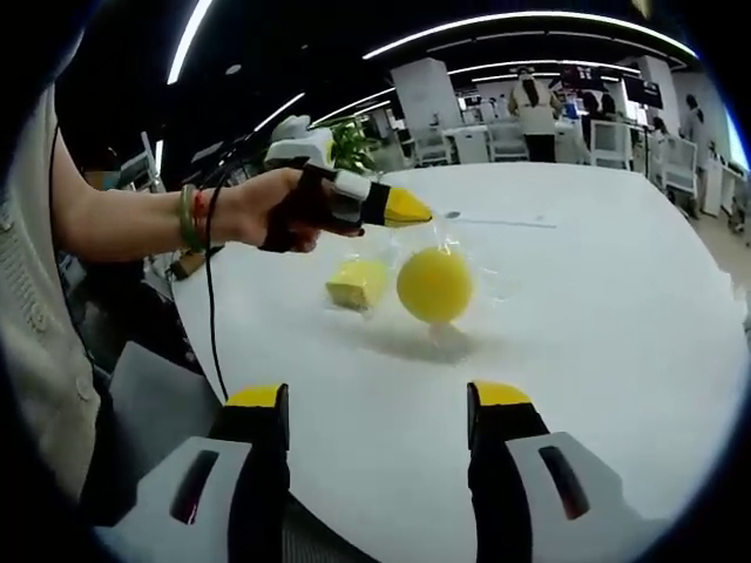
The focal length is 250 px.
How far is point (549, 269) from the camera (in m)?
0.316
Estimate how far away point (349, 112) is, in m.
4.896
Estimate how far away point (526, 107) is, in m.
1.732
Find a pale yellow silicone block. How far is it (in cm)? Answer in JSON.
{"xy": [356, 287], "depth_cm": 37.4}
